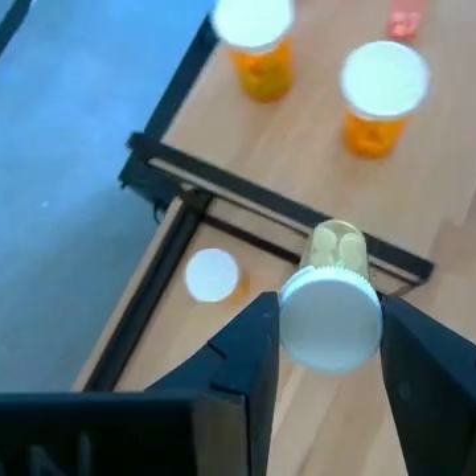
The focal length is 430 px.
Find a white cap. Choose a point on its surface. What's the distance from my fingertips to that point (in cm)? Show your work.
Where the fingertips would meet: pixel (335, 317), depth: about 11.0 cm
White cap: pixel (332, 316), depth: about 10.0 cm
Ahead = object depth - fingertip depth = 10.0 - 11.0 = -1.0 cm
Right of the fingertips: about -0.1 cm
Down from the fingertips: about -0.2 cm
Distance = sqrt(ahead^2 + right^2 + down^2) = sqrt((-1.0)^2 + (-0.1)^2 + (-0.2)^2) = 1.0 cm
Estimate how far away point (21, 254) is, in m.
1.250
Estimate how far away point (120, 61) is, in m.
1.403
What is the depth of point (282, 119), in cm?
30.5
